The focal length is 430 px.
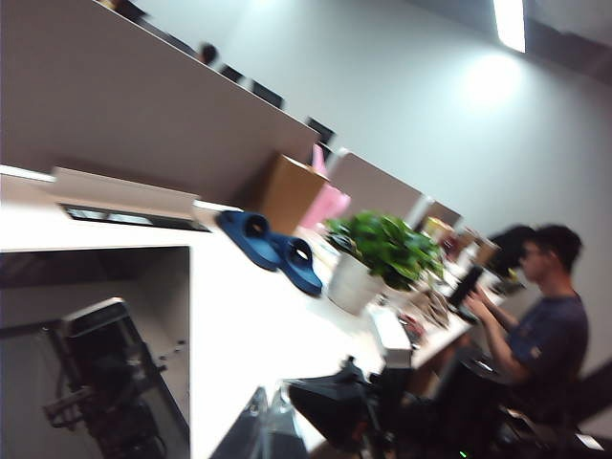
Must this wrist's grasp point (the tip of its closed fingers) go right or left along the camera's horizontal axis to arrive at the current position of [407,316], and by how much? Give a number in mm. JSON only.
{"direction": "right", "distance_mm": 290}

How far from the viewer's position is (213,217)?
47.99 inches

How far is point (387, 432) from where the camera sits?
15.86 inches

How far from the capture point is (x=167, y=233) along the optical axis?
0.950 meters

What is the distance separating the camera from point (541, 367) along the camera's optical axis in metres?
1.838

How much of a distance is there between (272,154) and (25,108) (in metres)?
0.672

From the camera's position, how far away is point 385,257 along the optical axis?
3.413 feet

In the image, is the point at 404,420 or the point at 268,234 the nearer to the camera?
the point at 404,420

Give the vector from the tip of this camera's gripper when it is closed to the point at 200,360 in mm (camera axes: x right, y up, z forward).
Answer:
(-151, -146, 520)

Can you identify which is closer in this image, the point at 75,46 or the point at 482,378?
the point at 482,378

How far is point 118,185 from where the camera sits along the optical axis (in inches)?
36.16

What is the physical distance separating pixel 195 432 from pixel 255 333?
0.942 ft

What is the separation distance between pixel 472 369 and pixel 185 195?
84.6 centimetres

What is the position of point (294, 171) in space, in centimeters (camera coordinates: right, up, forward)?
(-6.1, 18.0, 131.9)

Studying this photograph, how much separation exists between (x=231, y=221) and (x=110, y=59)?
1.647ft

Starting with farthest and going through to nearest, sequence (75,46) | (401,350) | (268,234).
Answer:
1. (268,234)
2. (75,46)
3. (401,350)

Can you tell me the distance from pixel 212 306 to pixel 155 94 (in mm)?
449

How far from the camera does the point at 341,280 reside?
1121mm

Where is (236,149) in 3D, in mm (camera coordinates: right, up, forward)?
(-208, 218, 1167)

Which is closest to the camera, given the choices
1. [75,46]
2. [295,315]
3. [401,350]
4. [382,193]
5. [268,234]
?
[401,350]

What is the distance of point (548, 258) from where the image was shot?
2109 millimetres

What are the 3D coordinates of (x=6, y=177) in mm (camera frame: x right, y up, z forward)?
(-545, 94, 770)

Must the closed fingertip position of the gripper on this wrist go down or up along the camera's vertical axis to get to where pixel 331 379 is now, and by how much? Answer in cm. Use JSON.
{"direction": "down", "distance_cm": 11.2}

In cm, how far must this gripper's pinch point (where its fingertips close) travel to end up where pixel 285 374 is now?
64.6

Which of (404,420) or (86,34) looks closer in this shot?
(404,420)

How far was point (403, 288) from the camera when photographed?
1.057m

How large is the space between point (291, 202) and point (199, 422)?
923 millimetres
